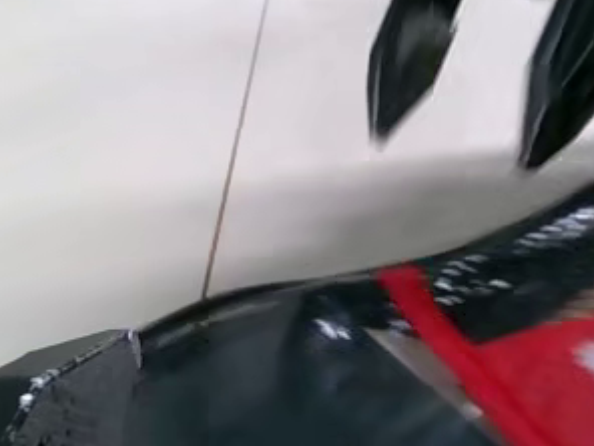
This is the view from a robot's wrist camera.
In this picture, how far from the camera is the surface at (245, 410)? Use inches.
10.0 in
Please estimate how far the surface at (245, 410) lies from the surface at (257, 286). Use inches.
2.5 in
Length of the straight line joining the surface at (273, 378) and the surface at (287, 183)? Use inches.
5.0 in
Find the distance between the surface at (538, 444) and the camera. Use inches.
8.7 in
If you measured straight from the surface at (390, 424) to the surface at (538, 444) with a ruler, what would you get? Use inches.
1.8 in
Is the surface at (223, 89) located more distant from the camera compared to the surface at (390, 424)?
Yes
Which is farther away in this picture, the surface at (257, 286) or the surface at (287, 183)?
The surface at (287, 183)
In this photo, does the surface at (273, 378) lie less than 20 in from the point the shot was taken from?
Yes
